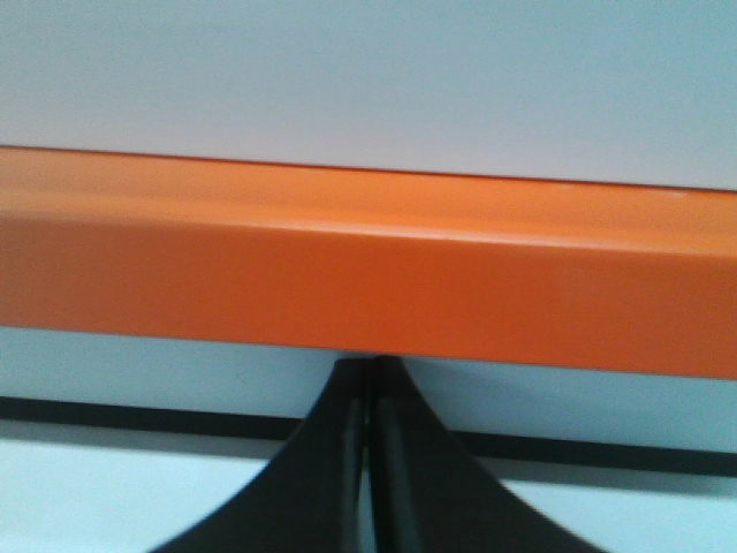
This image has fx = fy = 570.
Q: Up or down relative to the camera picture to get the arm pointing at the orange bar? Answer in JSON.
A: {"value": "up"}
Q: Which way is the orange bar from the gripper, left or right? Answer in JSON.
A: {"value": "right"}
